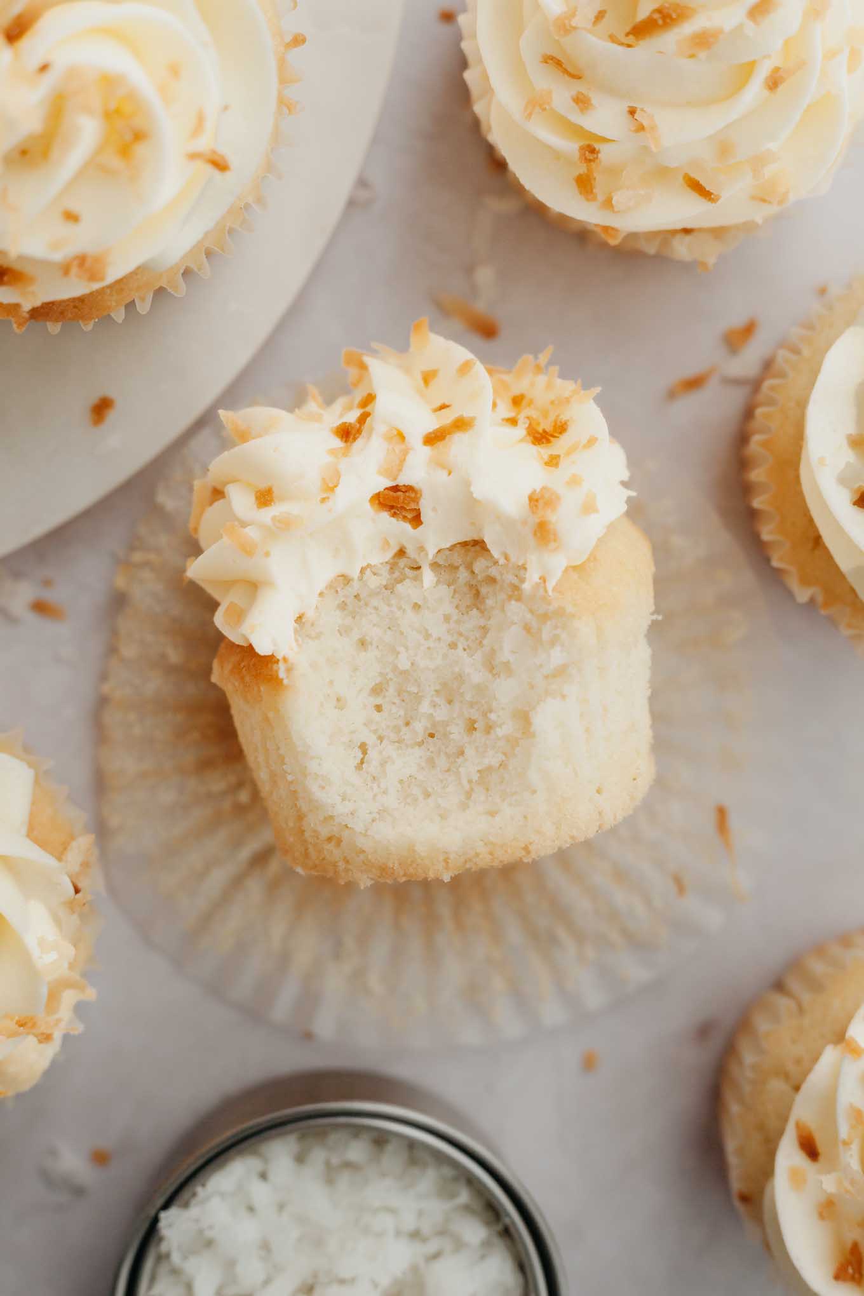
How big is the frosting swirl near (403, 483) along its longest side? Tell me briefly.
About 59mm.
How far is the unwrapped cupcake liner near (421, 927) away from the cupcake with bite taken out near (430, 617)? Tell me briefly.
Approximately 58mm.
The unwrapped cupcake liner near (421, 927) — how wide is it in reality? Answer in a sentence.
That'd be about 105mm.
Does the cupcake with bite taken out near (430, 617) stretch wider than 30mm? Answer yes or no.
Yes.
